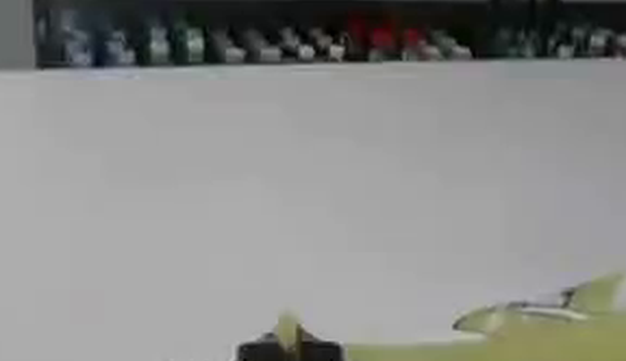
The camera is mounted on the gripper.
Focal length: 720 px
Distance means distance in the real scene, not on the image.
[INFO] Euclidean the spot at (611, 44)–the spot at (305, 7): 72.4 centimeters.
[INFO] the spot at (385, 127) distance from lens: 53.1 centimeters.
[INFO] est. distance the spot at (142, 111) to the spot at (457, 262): 25.6 centimeters.
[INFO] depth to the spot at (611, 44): 172.9 centimeters.
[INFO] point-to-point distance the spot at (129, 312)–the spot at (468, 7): 145.6 centimeters.
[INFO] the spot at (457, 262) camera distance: 37.4 centimeters.
